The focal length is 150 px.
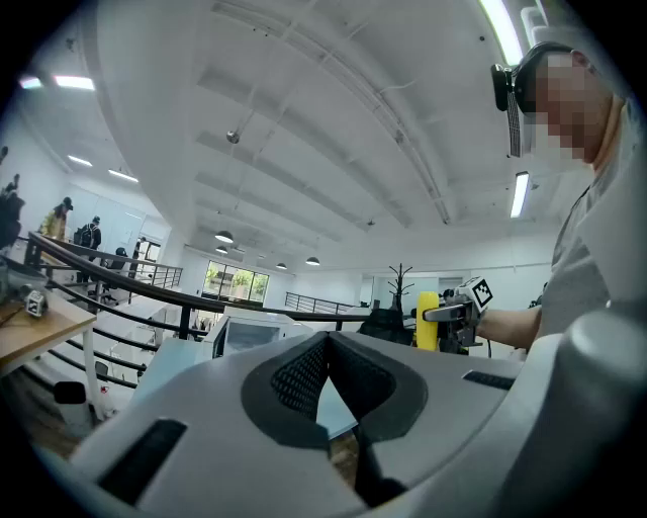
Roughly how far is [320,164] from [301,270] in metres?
4.362

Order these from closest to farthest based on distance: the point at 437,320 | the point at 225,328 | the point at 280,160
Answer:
the point at 437,320 < the point at 225,328 < the point at 280,160

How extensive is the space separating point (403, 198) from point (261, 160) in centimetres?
338.5

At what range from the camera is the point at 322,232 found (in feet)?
18.217

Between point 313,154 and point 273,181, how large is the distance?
56.11 inches

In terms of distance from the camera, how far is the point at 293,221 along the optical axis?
4861 mm

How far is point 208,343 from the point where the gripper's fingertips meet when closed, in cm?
46.6

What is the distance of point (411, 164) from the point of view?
209.6cm

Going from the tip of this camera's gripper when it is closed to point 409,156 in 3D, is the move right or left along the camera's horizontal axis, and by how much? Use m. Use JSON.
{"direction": "right", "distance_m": 1.338}

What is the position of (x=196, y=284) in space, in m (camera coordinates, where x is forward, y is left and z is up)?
(5.385, 5.551, -1.167)

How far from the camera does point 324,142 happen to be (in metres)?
2.277

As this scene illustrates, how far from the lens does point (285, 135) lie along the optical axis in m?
2.211

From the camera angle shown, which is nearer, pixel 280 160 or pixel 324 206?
pixel 280 160

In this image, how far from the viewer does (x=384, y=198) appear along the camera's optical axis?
3.424 metres

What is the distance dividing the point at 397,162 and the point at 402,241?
259.8 centimetres

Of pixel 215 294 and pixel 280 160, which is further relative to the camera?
pixel 215 294

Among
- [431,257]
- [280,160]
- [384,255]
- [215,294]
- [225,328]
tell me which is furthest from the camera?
[215,294]

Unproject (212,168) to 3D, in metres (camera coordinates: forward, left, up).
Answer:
(2.985, 2.820, 2.238)

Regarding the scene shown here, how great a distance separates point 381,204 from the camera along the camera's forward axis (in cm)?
343.9

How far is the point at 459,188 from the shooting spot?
7.546 ft

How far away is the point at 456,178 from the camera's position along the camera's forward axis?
2149mm

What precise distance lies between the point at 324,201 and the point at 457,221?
361.0 cm

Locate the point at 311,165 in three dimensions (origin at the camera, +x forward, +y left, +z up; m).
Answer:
(2.908, 0.287, 1.937)

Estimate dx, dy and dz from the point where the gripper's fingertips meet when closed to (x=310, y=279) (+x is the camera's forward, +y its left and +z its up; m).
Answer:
(6.083, 0.611, -0.850)

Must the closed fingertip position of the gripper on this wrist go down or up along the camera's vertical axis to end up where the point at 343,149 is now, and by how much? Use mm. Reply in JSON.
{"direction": "up", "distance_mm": 1971}

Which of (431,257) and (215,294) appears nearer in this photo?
(431,257)

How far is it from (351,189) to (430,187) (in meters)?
1.731
